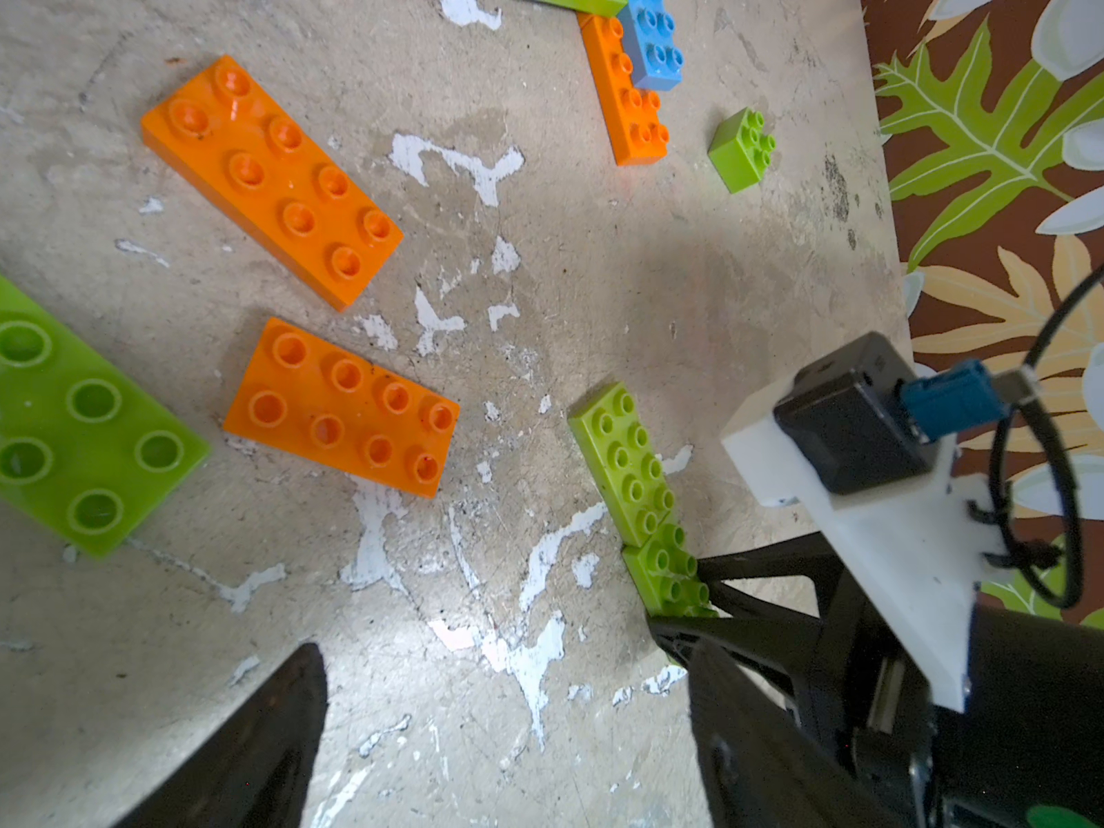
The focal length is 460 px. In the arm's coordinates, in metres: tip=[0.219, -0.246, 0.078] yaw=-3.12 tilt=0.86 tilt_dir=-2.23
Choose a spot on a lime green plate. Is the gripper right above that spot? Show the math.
Lime green plate: pixel (12, 395)
Spot straight below the gripper: (388, 603)
Error right in the picture ≈ -0.088 m
Error up in the picture ≈ 0.053 m
Picture right, in the arm's axes = (cos(yaw), sin(yaw)) = (cos(-3.12), sin(-3.12)) = (-1.000, -0.022)
Picture up, in the arm's axes = (-sin(yaw), cos(yaw)) = (0.022, -1.000)
Move = error right × picture right + error up × picture up = -0.088 × (-1.000, -0.022) + 0.053 × (0.022, -1.000) = (0.089, -0.051) m
New position = tip + move = (0.219, -0.246) + (0.089, -0.051) = (0.308, -0.297) m
Length of the move = √(0.089² + (-0.051)²) = 0.103 m
Lined up (within 0.02 m)? 0.103 ≥ 0.02, so no
